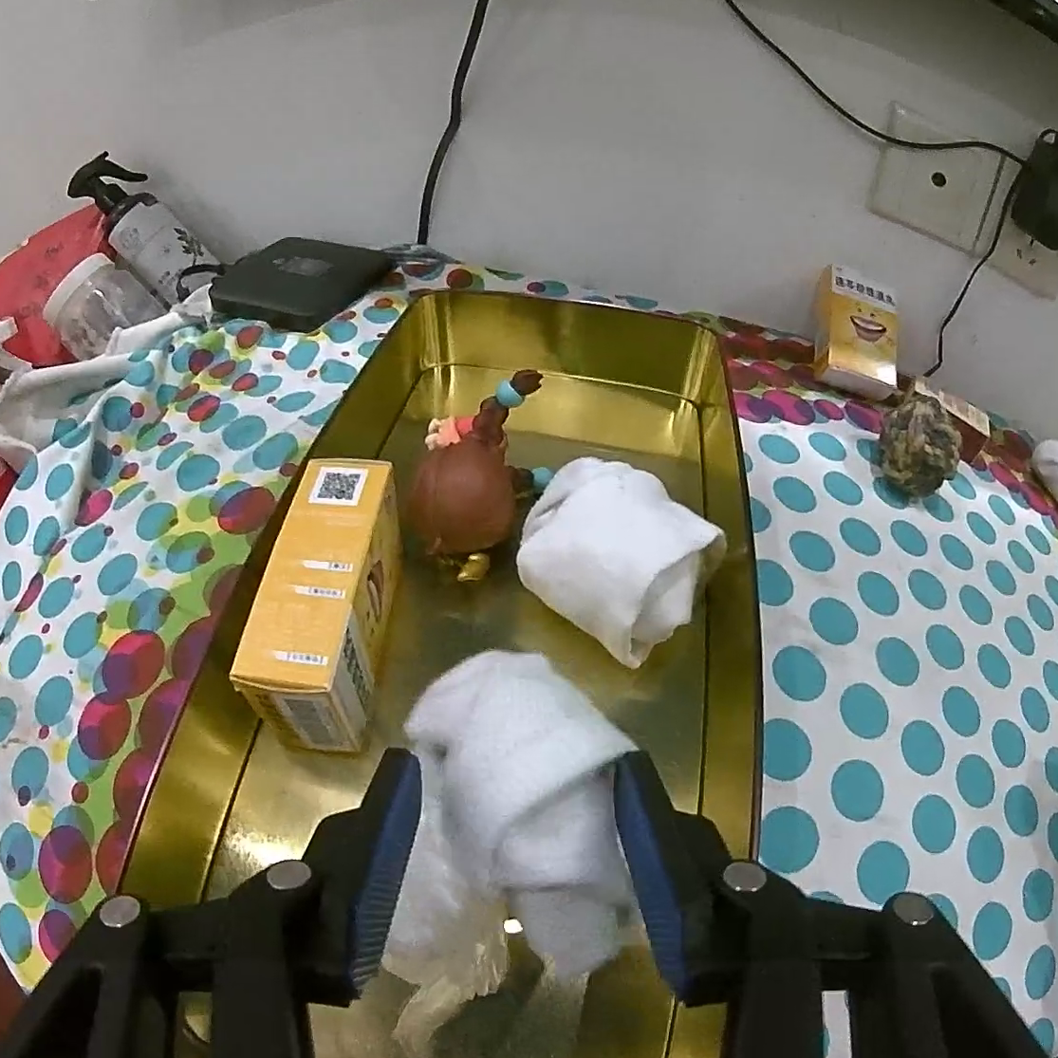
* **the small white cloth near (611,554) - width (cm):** 6
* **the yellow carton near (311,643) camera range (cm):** 15
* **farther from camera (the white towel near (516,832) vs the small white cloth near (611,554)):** small white cloth
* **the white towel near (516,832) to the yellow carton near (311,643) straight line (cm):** 8
